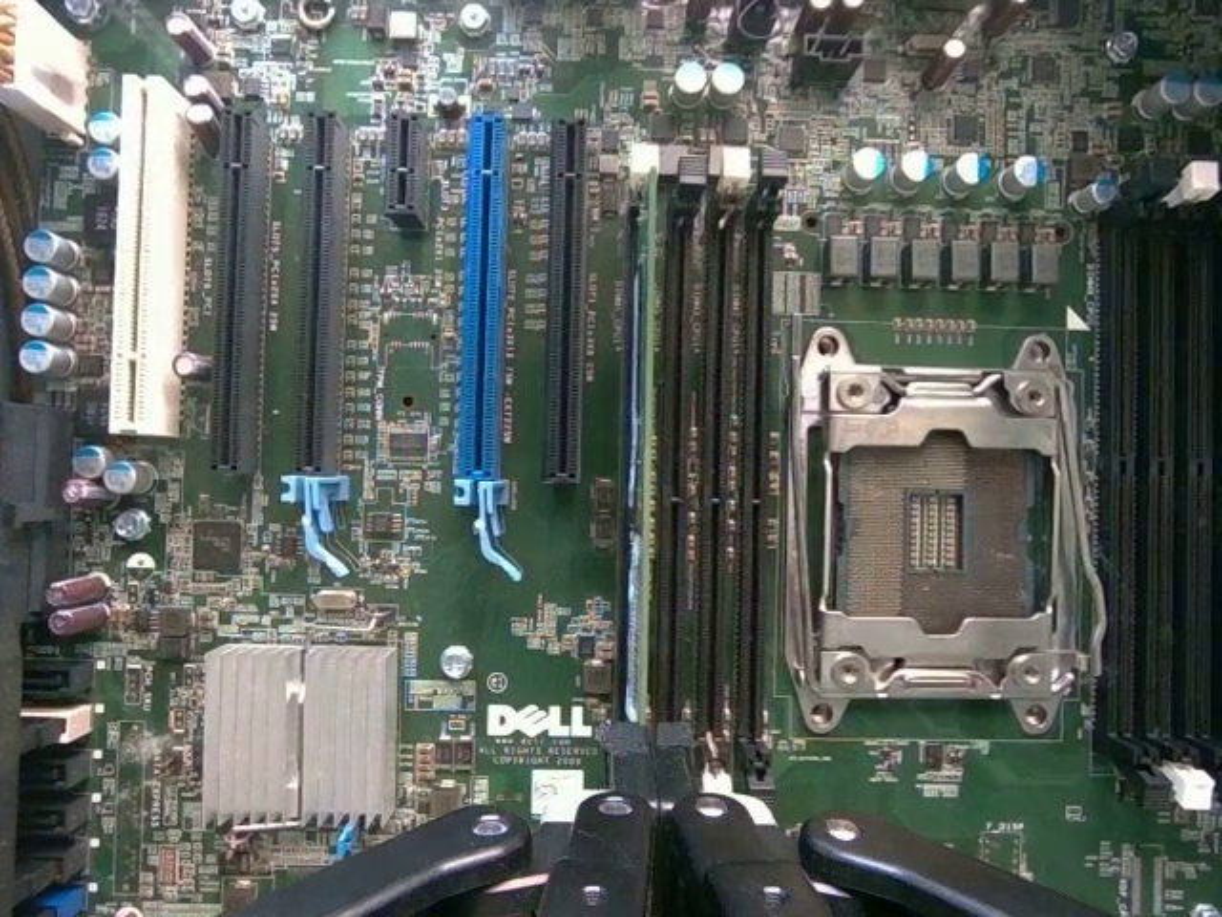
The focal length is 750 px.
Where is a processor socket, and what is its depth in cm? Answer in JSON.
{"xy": [934, 518], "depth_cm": 19.3}
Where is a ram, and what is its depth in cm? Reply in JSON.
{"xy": [634, 478], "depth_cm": 18.7}
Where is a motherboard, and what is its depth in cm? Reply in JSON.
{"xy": [422, 631], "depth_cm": 19.1}
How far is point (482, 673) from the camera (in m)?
0.19
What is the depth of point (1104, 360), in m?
0.20
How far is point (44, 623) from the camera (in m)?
0.19
